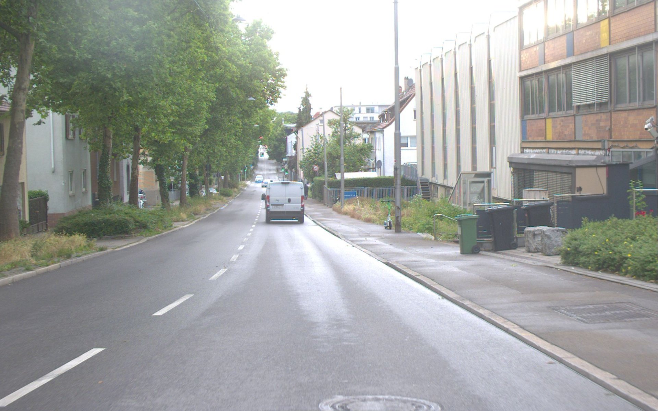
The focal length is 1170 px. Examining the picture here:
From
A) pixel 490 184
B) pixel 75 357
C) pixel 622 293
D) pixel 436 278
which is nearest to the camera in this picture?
pixel 75 357

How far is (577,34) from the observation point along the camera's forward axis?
4733 cm

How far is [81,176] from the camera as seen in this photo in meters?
66.6

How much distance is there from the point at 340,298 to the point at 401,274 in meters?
5.39

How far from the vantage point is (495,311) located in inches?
552

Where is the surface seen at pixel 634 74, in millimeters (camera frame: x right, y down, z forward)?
(10803, -4423, 41234)

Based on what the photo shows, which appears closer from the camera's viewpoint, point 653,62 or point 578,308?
point 578,308

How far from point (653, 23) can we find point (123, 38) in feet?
55.3

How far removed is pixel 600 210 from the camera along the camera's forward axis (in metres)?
22.3

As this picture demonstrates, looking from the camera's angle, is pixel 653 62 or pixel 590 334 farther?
pixel 653 62

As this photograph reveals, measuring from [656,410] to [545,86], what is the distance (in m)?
46.2

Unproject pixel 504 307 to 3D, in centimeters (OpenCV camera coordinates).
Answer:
(219, 130, 1450)

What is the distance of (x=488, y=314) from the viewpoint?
541 inches

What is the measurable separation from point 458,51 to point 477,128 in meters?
9.14

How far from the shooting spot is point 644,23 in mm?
38599

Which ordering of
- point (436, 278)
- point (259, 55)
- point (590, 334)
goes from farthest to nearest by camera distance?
point (259, 55) → point (436, 278) → point (590, 334)

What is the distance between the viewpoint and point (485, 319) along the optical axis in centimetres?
1361

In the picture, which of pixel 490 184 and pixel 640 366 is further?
pixel 490 184

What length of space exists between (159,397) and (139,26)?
1157 inches

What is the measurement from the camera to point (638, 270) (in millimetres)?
17434

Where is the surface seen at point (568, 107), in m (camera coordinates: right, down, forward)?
(10.19, -3.92, 49.43)

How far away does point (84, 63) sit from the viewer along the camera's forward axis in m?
37.5

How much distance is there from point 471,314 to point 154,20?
25.5 meters
